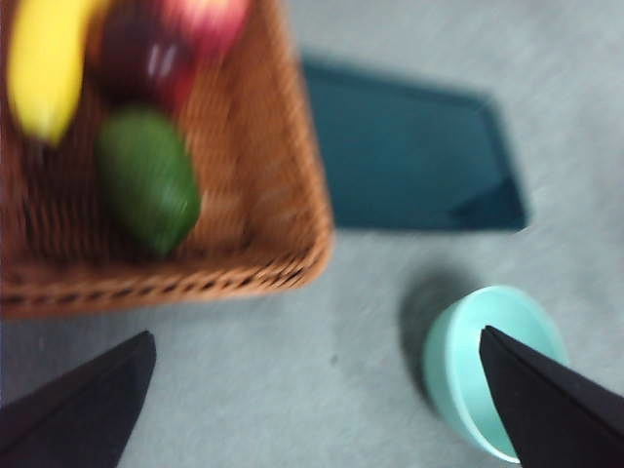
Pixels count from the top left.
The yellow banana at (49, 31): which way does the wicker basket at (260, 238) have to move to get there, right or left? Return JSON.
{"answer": "left"}
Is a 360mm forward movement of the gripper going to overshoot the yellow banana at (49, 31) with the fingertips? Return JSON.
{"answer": true}
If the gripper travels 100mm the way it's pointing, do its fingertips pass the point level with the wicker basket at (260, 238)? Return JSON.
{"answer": false}
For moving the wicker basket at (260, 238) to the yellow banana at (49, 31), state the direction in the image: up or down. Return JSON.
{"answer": "up"}
